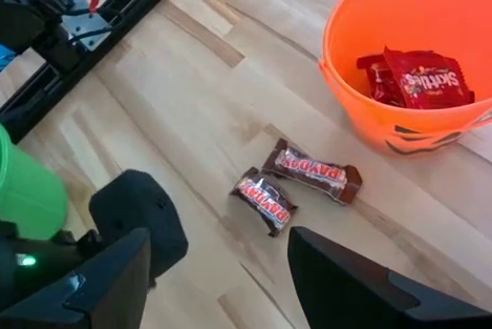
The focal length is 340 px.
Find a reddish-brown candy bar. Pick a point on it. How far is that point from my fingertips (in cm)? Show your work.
Where the fingertips would meet: pixel (229, 246), depth ≈ 10.9 cm
Reddish-brown candy bar: pixel (336, 179), depth ≈ 32.5 cm
Forward = object depth - fingertip depth = 32.5 - 10.9 = 21.6 cm
Right of the fingertips ≈ 12.3 cm
Down from the fingertips ≈ -2.7 cm
Total distance = √(forward² + right² + down²) = √(21.6² + 12.3² + (-2.7)²) = 25.0 cm
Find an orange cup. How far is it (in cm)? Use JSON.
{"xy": [477, 32], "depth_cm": 28.5}
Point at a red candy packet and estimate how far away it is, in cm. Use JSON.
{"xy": [426, 73], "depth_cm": 30.5}
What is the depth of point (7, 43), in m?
0.44
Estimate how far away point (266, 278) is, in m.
0.34
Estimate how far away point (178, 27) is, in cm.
50.6
